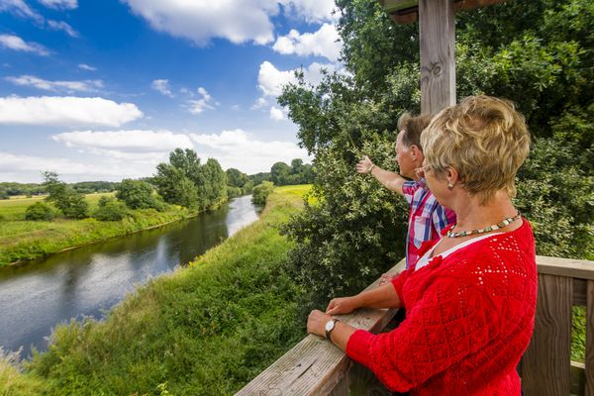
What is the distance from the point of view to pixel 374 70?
6.54 meters

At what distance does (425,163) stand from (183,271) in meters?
11.7

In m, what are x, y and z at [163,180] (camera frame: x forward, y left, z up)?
(40.84, 19.23, 2.50)

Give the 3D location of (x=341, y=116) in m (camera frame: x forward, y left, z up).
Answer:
(5.94, -0.92, 1.71)

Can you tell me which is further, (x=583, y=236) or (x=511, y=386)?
(x=583, y=236)

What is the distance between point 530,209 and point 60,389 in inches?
347

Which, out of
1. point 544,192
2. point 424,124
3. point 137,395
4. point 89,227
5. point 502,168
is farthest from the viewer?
point 89,227

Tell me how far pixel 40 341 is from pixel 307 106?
11763 mm

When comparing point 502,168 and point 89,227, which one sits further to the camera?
point 89,227

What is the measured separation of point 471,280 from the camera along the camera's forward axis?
0.70 m

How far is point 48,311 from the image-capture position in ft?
39.1

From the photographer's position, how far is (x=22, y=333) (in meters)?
10.3

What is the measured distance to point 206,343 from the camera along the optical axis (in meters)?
6.53

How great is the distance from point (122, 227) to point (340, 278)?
30.0 meters

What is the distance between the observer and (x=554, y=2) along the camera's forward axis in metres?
5.13

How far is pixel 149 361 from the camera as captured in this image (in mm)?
5953

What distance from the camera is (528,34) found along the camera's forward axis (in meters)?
4.89

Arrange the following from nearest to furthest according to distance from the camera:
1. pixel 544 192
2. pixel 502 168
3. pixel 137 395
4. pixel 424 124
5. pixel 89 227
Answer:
pixel 502 168, pixel 424 124, pixel 544 192, pixel 137 395, pixel 89 227

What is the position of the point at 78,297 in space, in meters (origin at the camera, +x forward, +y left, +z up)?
(13.11, 10.12, -4.61)

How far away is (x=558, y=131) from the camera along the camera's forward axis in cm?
457

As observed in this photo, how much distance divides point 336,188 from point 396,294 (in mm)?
3464

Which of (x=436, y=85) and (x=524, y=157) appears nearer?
(x=524, y=157)

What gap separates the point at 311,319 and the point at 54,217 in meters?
35.5
